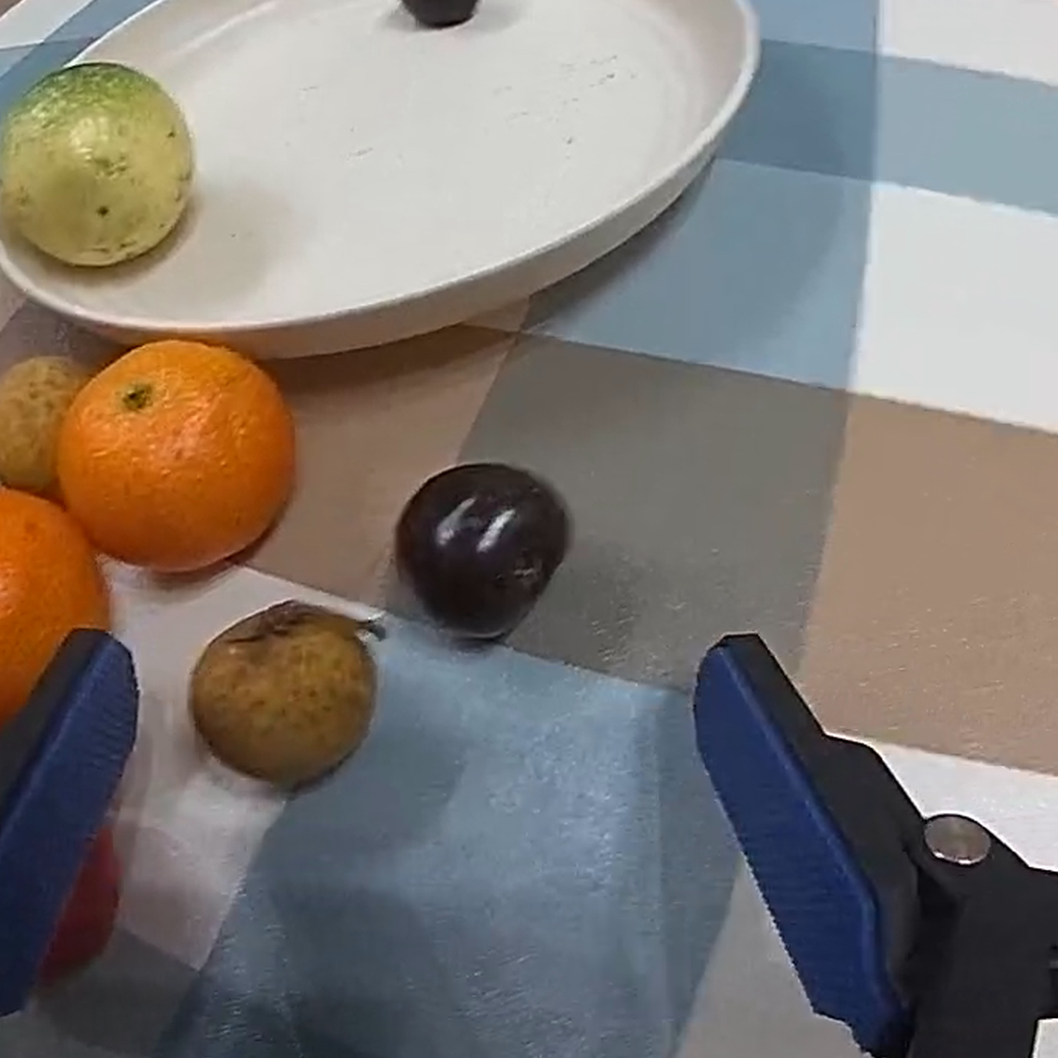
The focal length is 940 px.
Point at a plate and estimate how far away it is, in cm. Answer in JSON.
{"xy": [398, 176], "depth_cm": 23.6}
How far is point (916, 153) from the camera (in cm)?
20.6
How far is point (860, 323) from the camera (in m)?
0.18
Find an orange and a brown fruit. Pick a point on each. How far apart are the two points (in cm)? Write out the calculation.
Orange: at (178, 445), depth ≈ 15.3 cm
Brown fruit: at (288, 681), depth ≈ 12.8 cm
Gap across the image ≈ 3.9 cm
Depth gap = 15.3 - 12.8 = 2.5 cm
Distance = √(gap across the image² + depth gap²) = √(3.9² + 2.5²) = 4.6 cm
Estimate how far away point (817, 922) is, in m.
0.07
